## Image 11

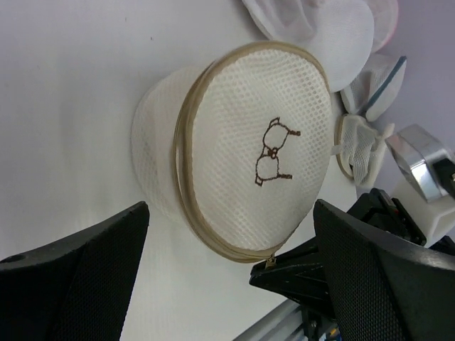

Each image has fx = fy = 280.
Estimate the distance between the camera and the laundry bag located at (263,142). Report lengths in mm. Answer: 212 mm
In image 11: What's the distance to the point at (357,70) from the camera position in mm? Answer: 531 mm
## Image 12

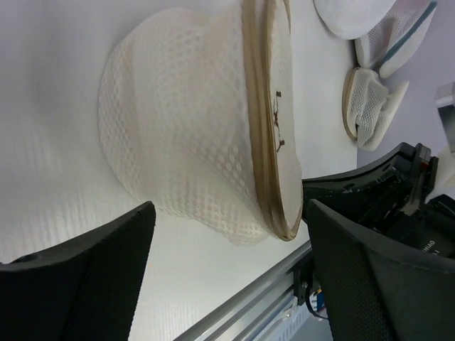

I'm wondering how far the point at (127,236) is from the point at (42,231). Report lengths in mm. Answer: 97 mm
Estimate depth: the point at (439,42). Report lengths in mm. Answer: 594 mm
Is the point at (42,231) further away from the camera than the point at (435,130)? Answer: no
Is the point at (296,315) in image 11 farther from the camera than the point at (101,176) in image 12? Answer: yes
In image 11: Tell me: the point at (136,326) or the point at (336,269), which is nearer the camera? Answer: the point at (336,269)
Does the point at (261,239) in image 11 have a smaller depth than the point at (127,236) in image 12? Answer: no
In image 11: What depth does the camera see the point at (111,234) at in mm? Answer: 105 mm
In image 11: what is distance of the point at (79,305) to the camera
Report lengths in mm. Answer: 83 mm
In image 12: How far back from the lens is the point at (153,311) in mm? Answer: 240 mm
